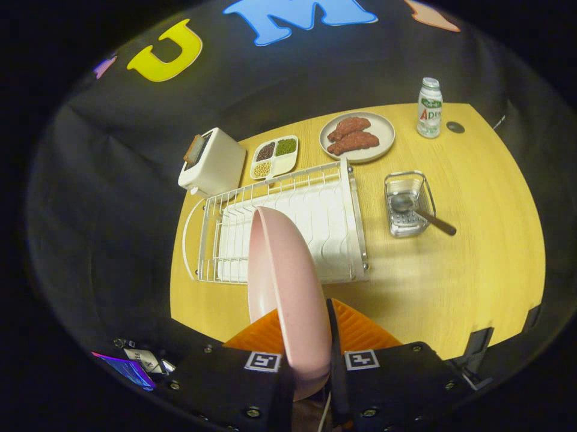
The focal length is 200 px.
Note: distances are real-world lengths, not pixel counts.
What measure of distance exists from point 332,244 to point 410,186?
20.3cm

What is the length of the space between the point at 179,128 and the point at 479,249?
1018mm

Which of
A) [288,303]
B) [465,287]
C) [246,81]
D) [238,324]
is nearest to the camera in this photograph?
[288,303]

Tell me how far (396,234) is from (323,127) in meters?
0.392

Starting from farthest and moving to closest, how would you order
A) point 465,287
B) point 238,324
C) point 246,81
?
1. point 246,81
2. point 238,324
3. point 465,287

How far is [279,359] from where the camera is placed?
63 mm

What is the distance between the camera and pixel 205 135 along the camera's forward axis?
21.23 inches

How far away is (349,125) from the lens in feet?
1.584

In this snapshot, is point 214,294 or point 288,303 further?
point 214,294

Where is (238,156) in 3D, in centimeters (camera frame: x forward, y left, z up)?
(60.4, 16.6, 22.3)

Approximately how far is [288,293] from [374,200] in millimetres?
362

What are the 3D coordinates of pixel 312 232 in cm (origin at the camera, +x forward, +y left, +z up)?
(41.9, -5.2, -4.1)

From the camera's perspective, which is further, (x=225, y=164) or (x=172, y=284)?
(x=172, y=284)

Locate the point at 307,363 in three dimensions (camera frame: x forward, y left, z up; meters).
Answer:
(0.064, -0.006, -0.077)

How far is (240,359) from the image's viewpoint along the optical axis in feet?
0.201

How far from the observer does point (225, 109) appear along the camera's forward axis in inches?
22.39

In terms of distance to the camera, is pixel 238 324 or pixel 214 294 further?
pixel 214 294

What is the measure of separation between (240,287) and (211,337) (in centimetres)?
22.3

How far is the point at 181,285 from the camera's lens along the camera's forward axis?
0.587 meters

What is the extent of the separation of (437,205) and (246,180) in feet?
1.711

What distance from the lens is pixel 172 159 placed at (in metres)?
0.831

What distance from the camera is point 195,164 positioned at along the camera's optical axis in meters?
0.479

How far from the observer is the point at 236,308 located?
438mm
